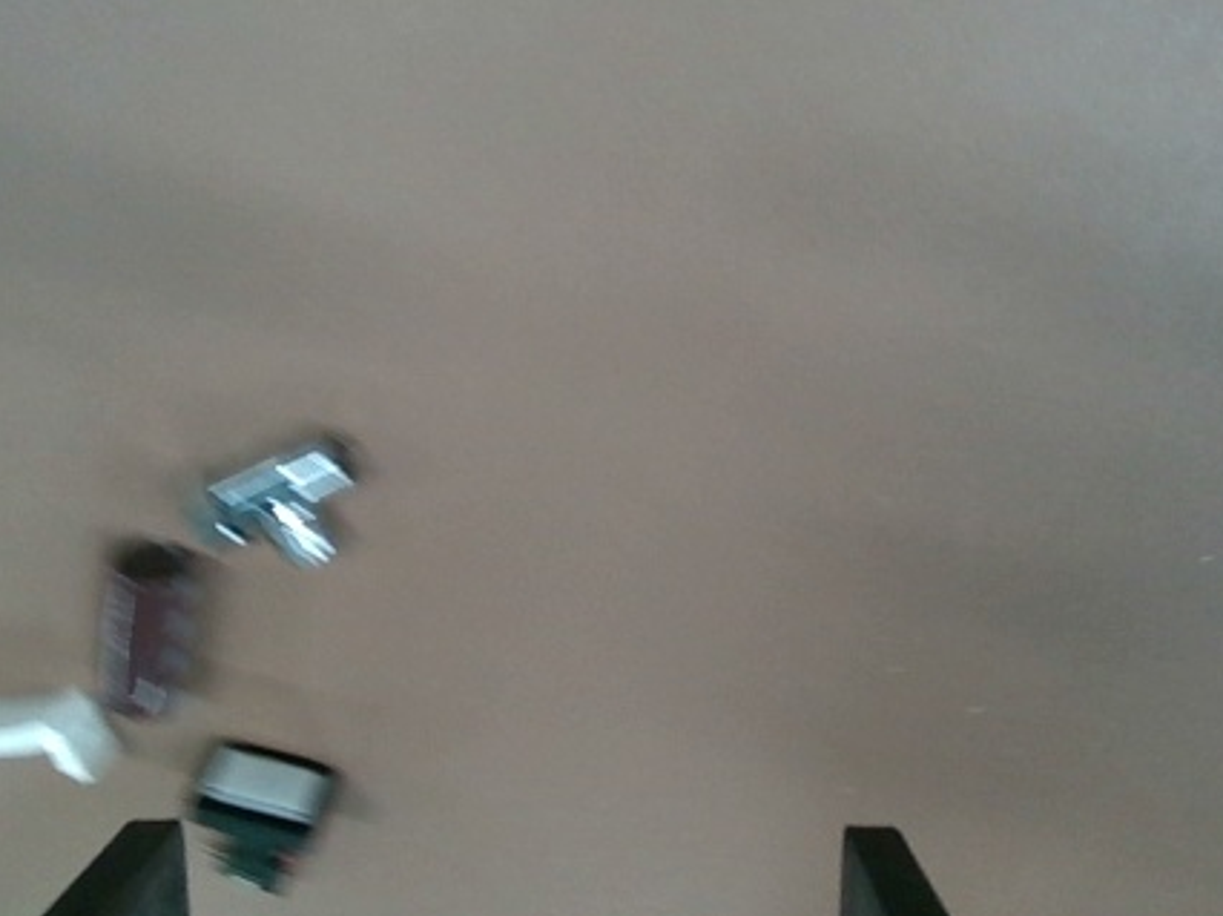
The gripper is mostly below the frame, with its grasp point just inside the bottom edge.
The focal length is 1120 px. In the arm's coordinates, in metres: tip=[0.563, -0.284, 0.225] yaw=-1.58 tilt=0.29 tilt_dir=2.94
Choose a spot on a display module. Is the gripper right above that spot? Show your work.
Display module: at (262, 808)
Spot straight below the gripper: (588, 403)
Error right in the picture: about -0.126 m
Error up in the picture: about -0.154 m
Picture right, in the arm's axes = (cos(yaw), sin(yaw)) = (cos(-1.58), sin(-1.58)) = (-0.009, -1.000)
Picture up, in the arm's axes = (-sin(yaw), cos(yaw)) = (1.000, -0.009)
Move = error right * picture right + error up * picture up = -0.126 * (-0.009, -1.000) + (-0.154) * (1.000, -0.009) = (-0.153, 0.127) m
Target = tip + move = (0.563, -0.284) + (-0.153, 0.127) = (0.410, -0.157) m
Length of the move = sqrt((-0.153)^2 + 0.127^2) = 0.199 m
Lined up (within 0.02 m)? 0.199 >= 0.02, so no
